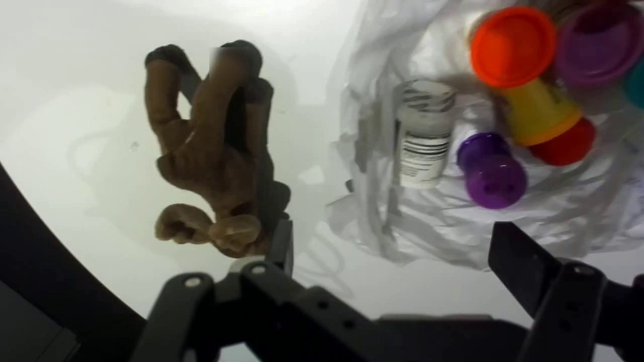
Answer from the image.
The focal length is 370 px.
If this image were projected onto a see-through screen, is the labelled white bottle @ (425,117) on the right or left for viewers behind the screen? Left.
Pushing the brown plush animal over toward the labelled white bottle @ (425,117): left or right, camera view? Right.
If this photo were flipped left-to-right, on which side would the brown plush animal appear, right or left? Right.
